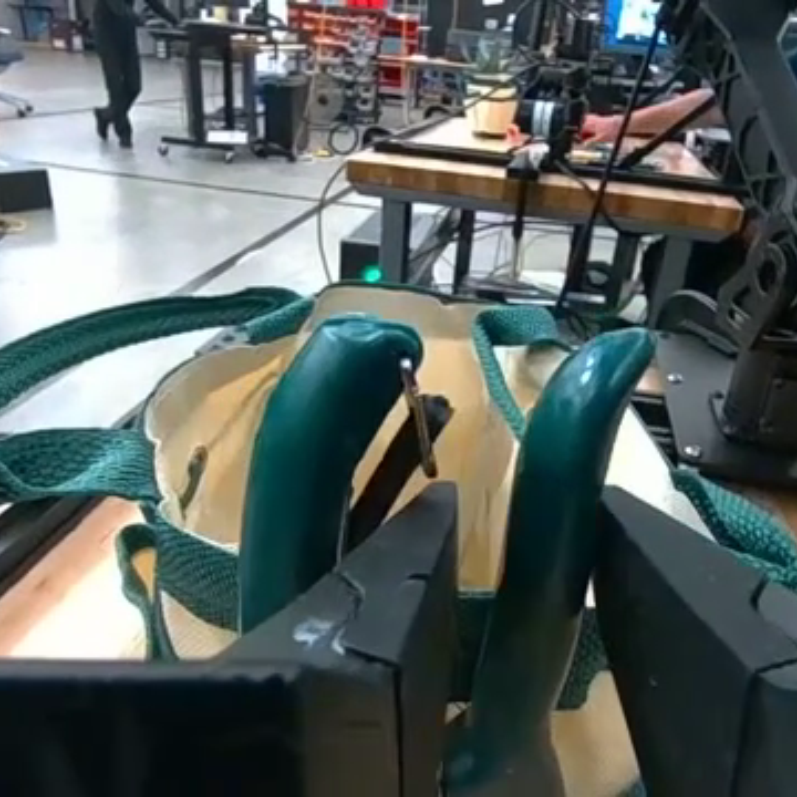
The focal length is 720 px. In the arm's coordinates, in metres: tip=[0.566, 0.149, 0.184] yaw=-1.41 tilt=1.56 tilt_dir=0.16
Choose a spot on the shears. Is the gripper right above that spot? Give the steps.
Shears: at (525, 598)
Where the gripper would land: (524, 529)
Offset right in the picture: about -0.001 m
Offset up in the picture: about -0.015 m
Picture right, in the arm's axes = (cos(yaw), sin(yaw)) = (cos(-1.41), sin(-1.41)) = (0.160, -0.987)
Picture up, in the arm's axes = (-sin(yaw), cos(yaw)) = (0.987, 0.160)
Move = offset right * picture right + offset up * picture up = -0.001 * (0.160, -0.987) + (-0.015) * (0.987, 0.160) = (-0.015, -0.001) m
New position = tip + move = (0.566, 0.149) + (-0.015, -0.001) = (0.551, 0.148) m
Distance to move = sqrt((-0.015)^2 + (-0.001)^2) = 0.015 m
Lined up (within 0.02 m)? 0.015 < 0.02, so yes
